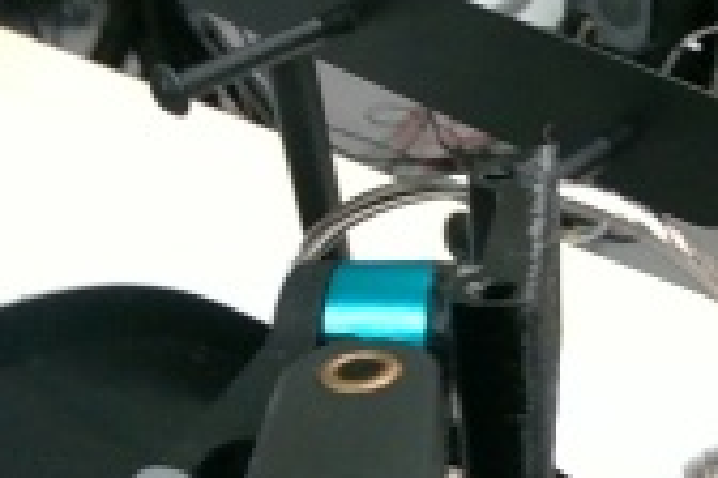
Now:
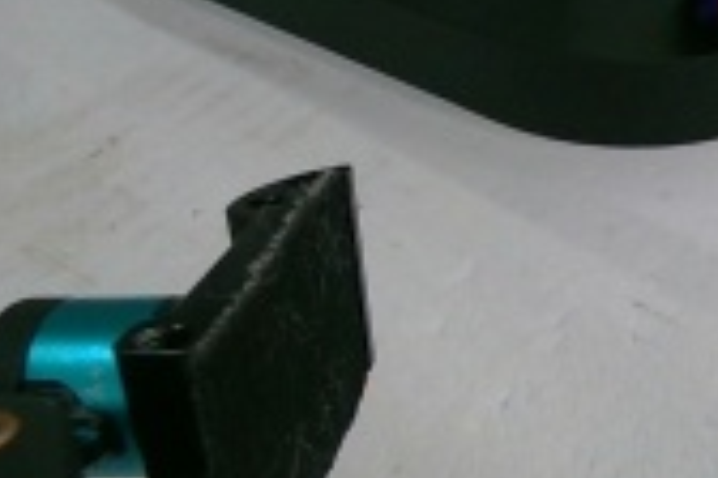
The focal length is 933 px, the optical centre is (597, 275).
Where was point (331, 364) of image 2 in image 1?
on the gripper
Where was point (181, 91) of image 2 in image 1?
out of view
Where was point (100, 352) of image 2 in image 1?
on the gripper
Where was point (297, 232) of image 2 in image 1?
on the gripper
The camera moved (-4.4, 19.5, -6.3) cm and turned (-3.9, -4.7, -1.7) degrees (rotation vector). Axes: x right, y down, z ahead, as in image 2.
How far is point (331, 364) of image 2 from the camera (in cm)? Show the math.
Same point in image 1: it moves with the camera, so can't triangulate
Depth by eye ~ 10.0 cm
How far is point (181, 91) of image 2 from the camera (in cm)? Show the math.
Same point in image 1: out of view, so can't triangulate
Depth by eye ~ 29.7 cm
